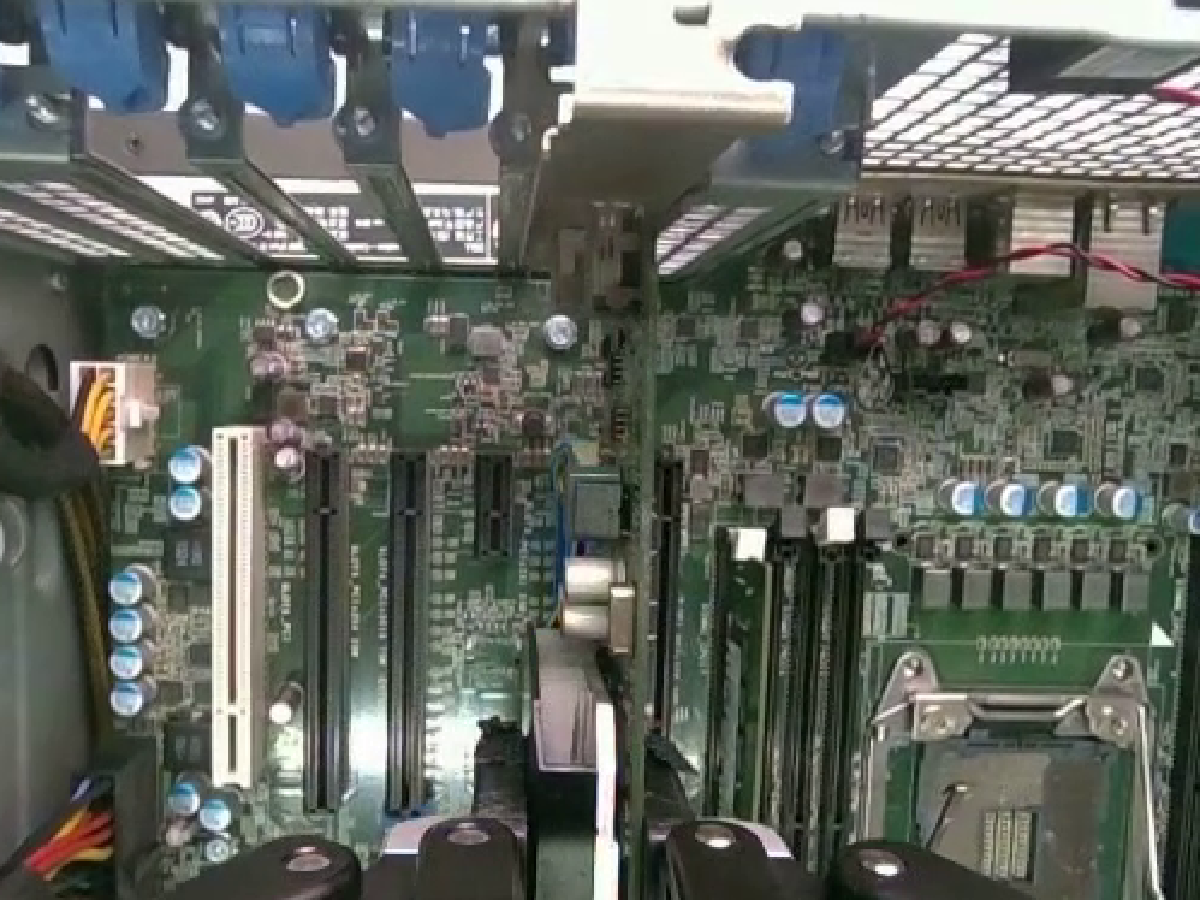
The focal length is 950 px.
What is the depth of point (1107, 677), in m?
0.243
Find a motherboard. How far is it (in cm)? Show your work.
Position in the image: (934, 516)
Edges: (114, 531), (1189, 604)
Apparent size = √((1189 − 114)² + (604 − 531)²) = 1077 px
Physical size ≈ 27.4 cm
Distance = focal length × physical size / apparent size = 950 × 27.4 / 1077 = 24.2 cm
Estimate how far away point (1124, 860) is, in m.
0.246
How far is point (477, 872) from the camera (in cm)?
9.9
